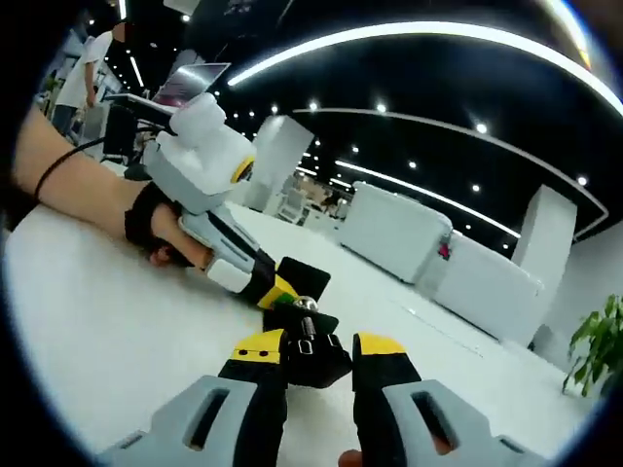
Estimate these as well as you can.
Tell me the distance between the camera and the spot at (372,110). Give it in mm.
2911

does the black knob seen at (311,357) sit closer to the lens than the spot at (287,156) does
Yes

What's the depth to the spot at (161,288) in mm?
120

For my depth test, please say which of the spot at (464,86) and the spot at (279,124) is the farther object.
spot at (279,124)

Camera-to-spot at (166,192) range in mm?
113

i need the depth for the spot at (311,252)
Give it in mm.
495

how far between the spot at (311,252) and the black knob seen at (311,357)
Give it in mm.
406

